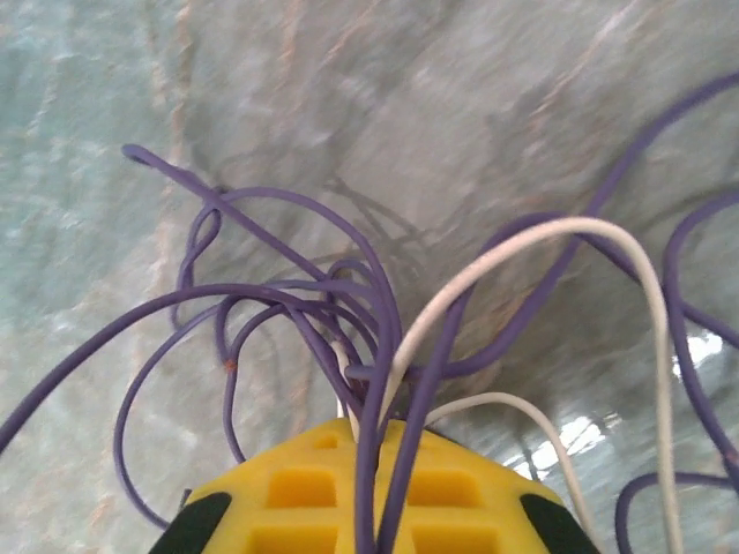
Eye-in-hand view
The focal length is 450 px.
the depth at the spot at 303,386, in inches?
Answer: It's about 4 in away.
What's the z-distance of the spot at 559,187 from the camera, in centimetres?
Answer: The spot at 559,187 sits about 8 cm away.
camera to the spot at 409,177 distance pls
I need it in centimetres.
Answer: The camera is 9 cm from the spot at 409,177.
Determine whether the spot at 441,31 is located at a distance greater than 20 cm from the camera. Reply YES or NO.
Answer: NO.
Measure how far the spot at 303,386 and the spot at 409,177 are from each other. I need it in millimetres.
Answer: I get 58 mm.
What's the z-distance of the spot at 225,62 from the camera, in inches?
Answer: Looks like 4 in.
